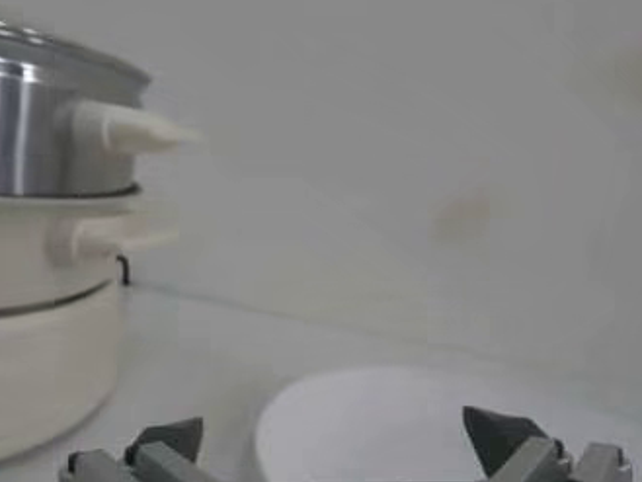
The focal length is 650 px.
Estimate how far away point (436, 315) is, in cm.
70.7
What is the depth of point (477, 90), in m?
0.660
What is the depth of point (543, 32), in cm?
64.3
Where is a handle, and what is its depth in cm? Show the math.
Pixel: (121, 129)
Edge pixels: (73, 120), (182, 142)
Size in the image = √((182 − 73)² + (142 − 120)²) = 111 px
Real size ≈ 5.8 cm
Depth = focal length × real size ÷ size in the image = 650 × 5.8 ÷ 111 = 34.0 cm
